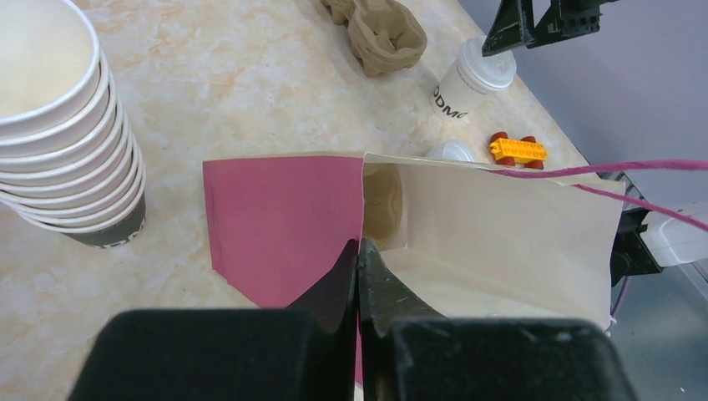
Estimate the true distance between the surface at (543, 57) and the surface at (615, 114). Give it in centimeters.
17.7 cm
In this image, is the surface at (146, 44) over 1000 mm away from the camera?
No
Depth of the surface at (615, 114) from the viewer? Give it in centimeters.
68.8 cm
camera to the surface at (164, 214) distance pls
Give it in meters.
0.388 m
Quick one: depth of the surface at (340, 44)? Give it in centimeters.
57.7 cm
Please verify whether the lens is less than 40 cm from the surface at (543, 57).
No
